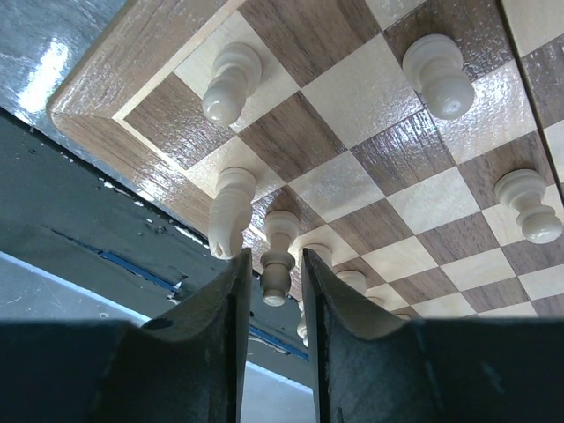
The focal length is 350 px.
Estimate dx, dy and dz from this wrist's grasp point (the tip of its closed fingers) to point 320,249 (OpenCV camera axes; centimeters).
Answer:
(2.2, 0.1, 2.4)

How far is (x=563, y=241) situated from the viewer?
0.159 m

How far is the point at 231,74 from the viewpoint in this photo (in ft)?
0.316

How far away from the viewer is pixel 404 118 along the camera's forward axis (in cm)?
11.9

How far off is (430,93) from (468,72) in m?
0.028

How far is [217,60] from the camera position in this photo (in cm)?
10.2

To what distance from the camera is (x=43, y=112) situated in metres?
0.157

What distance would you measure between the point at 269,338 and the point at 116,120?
237 millimetres

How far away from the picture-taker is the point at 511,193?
0.425ft

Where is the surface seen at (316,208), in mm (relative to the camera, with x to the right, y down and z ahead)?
(16, -2, 155)

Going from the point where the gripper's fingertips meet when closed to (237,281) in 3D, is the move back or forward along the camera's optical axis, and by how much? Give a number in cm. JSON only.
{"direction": "back", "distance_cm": 4.6}

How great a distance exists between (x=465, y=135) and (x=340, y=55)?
0.055m

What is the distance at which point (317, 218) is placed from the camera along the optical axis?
6.27 inches

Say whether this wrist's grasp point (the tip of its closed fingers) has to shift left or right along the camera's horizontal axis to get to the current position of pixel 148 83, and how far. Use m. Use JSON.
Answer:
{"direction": "left", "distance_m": 0.043}

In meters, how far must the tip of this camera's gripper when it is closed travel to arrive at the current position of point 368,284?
0.075

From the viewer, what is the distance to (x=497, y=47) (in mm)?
100

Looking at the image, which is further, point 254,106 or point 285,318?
point 285,318

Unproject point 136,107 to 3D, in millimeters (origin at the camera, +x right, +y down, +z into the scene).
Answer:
(-52, -38, 123)

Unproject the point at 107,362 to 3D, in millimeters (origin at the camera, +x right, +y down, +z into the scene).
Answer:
(-16, 14, 32)

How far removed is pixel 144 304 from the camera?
0.274 meters

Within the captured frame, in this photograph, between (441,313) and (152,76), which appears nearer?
(152,76)

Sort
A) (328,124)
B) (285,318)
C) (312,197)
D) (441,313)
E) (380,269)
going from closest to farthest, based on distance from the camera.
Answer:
(328,124) < (312,197) < (380,269) < (441,313) < (285,318)

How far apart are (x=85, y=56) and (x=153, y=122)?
0.096ft

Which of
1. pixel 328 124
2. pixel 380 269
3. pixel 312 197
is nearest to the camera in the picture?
pixel 328 124

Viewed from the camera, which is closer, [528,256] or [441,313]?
[528,256]

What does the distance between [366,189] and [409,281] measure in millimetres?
77

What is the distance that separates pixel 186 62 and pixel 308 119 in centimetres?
4.5
